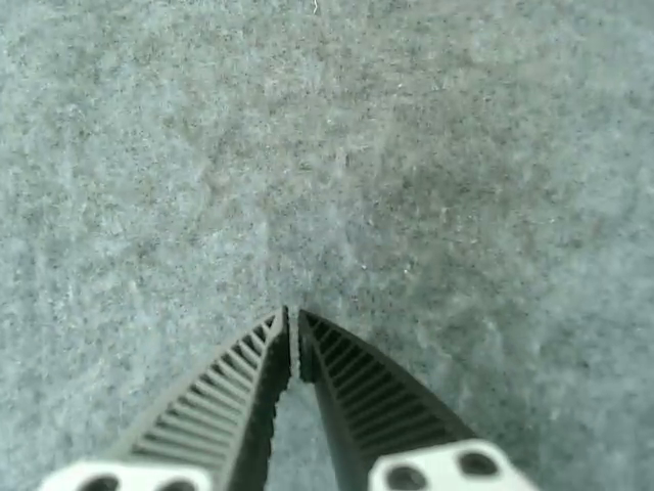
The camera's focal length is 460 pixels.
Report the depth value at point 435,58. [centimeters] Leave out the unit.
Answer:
17.4
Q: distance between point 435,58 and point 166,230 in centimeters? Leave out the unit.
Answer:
11.7
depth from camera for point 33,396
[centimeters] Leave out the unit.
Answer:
15.0
